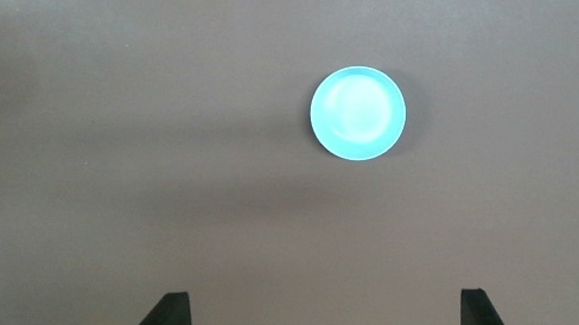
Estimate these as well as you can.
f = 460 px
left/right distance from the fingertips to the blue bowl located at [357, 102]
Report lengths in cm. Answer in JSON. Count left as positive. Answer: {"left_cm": -1.6}
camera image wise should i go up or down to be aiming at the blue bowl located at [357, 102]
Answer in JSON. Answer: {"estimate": "up"}
